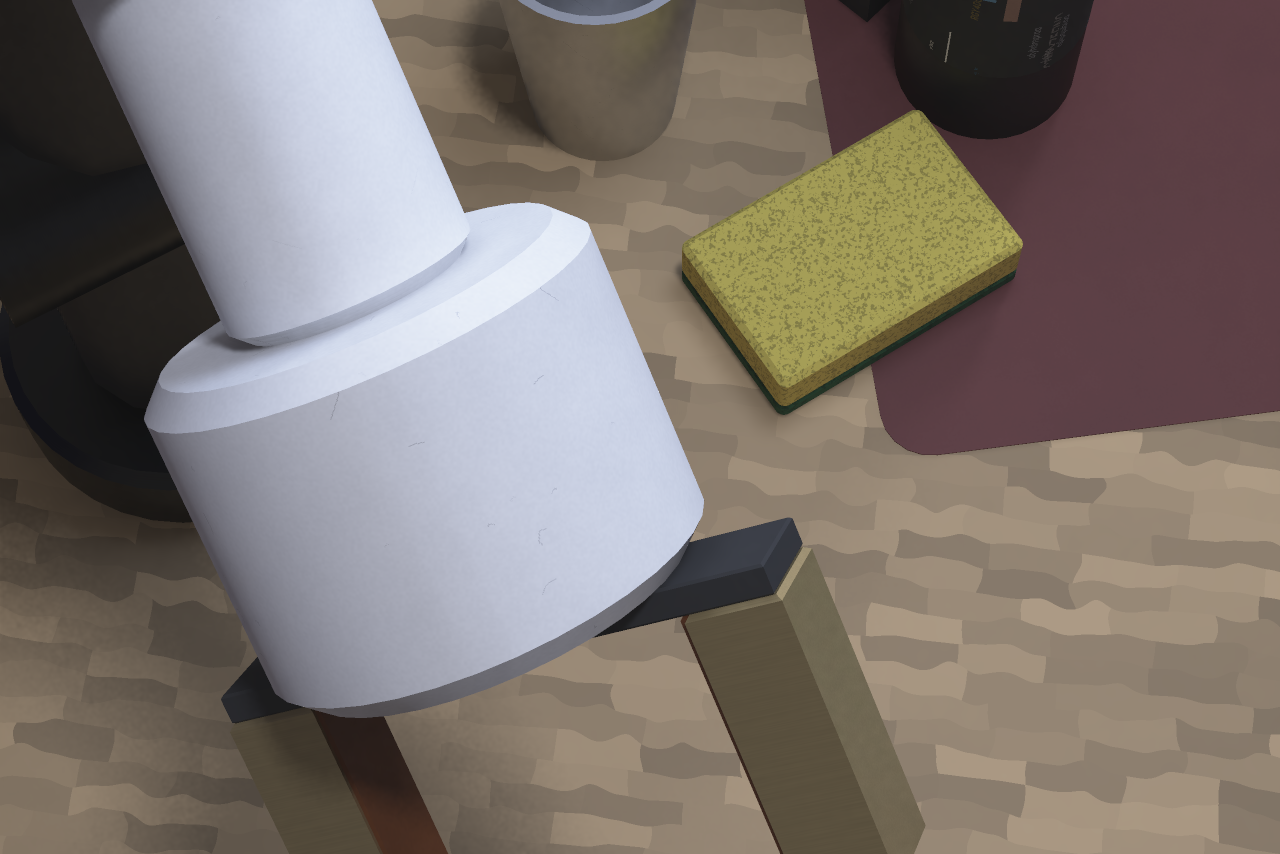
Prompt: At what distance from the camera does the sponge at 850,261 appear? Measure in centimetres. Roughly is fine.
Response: About 88 centimeters.

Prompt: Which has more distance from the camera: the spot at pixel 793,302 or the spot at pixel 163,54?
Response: The spot at pixel 793,302.

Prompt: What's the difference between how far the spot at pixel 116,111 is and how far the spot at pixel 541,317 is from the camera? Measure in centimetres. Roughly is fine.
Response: About 22 centimeters.

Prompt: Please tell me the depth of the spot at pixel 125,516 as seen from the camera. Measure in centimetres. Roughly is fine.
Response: About 87 centimeters.

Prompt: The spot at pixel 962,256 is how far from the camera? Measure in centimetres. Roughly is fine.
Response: About 88 centimeters.

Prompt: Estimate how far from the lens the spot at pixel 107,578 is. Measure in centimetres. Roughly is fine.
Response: About 87 centimeters.

